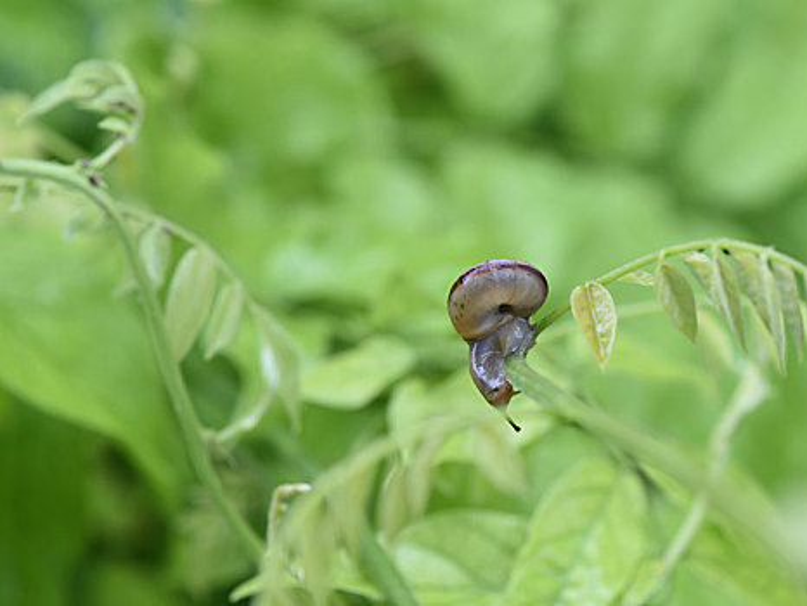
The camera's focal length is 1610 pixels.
Could you tell me the width of the plant stem near [677, 251] (m)? Leave out the unit.

0.001

How long is the yellowish green leaf near [189, 300] from one end to the other (m)? Leave out the unit.

0.014

Estimate the yellowish green leaf near [189, 300]'s real width, not how big it looks in the image. (in m) Leave out the unit.

0.005

How far apart are the leafy branch near [769, 302] and the yellowish green leaf near [189, 300] in real space, point to point (m)? Leave out the unit.

0.072

